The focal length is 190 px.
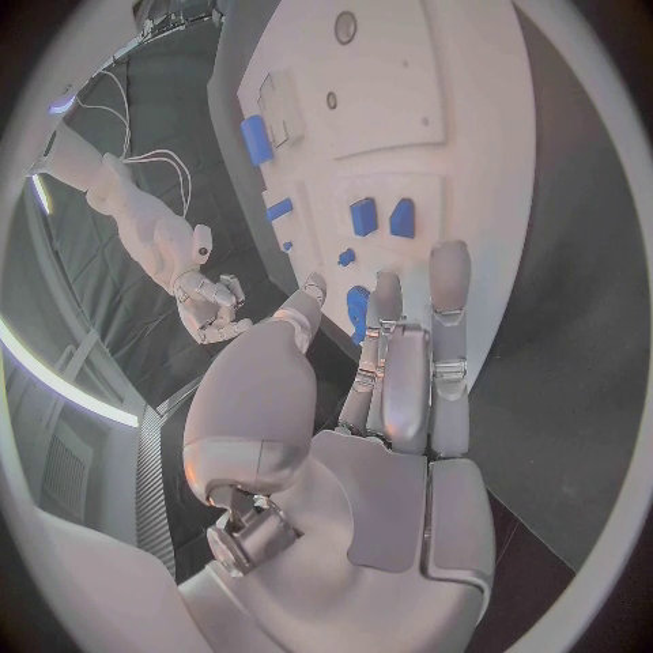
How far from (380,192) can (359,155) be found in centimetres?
3.3

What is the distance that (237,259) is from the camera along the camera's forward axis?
1063mm

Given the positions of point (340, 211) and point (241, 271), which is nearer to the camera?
point (340, 211)

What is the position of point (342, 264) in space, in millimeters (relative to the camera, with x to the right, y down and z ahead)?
(14, -56, 203)

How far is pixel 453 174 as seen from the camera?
0.084 meters

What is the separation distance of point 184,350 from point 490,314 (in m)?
1.404

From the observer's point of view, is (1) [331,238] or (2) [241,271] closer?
(1) [331,238]

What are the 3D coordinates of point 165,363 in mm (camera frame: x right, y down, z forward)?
(-1090, 195, 943)

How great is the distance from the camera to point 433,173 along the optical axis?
0.308 feet

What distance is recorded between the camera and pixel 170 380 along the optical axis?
39.13 inches

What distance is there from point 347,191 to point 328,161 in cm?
3.5

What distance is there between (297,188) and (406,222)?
168 millimetres

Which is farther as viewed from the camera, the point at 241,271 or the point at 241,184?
the point at 241,271

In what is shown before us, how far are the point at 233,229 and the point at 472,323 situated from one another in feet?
3.981

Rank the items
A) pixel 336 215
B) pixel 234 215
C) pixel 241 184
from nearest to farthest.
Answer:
pixel 336 215, pixel 241 184, pixel 234 215

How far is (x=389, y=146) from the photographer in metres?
0.102

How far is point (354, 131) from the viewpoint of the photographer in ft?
0.380

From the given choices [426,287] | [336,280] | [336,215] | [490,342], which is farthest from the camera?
[336,280]

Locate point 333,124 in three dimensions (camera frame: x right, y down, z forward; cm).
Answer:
(0.4, -14.2, 12.6)

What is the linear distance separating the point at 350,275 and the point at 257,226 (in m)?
0.433

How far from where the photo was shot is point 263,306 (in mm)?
1258

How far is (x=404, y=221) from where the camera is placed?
115 millimetres

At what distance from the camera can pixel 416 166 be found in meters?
0.100
